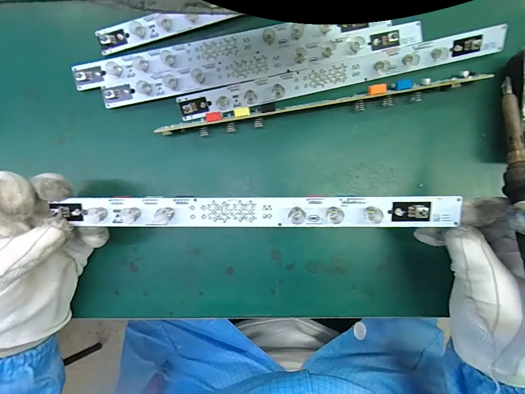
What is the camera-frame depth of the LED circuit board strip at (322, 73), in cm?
26.1
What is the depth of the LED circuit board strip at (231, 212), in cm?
20.7
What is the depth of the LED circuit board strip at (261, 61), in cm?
26.4
